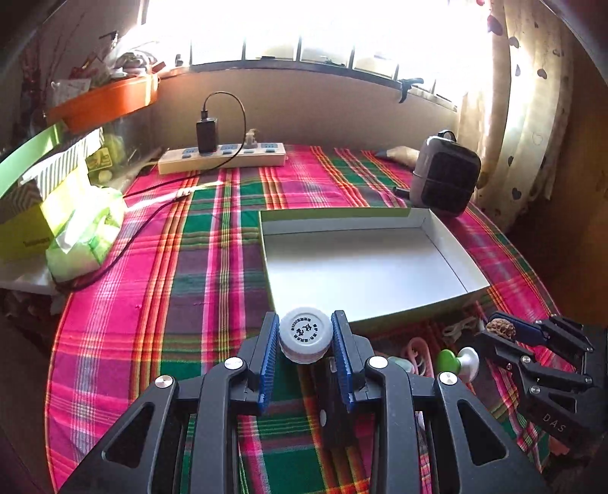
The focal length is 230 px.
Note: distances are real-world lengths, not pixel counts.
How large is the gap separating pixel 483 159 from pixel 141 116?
0.84 meters

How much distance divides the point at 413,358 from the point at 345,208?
0.18 m

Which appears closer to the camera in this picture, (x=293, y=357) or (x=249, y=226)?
(x=293, y=357)

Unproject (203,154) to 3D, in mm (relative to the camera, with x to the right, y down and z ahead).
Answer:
(-191, -198, 386)

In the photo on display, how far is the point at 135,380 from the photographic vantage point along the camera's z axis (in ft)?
0.44

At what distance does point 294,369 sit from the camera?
16.7cm

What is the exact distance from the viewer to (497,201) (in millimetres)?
708

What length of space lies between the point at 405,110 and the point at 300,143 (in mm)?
330

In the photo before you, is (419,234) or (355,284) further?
(419,234)

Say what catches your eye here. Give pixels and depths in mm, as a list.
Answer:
- green-and-white stopper [456,361]: 146 mm
- shallow green-and-white box [365,266]: 251 mm
- white bottle cap [306,334]: 107 mm

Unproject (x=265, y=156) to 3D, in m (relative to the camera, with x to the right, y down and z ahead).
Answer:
(-0.072, -0.188, 0.400)

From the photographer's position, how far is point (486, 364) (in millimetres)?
171

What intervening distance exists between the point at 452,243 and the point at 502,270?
14.1 cm

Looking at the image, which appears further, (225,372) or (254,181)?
(254,181)

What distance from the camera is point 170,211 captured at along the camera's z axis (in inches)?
11.38

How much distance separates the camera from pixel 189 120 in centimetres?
47.2

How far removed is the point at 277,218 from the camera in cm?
25.7

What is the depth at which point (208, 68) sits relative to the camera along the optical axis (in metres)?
0.40
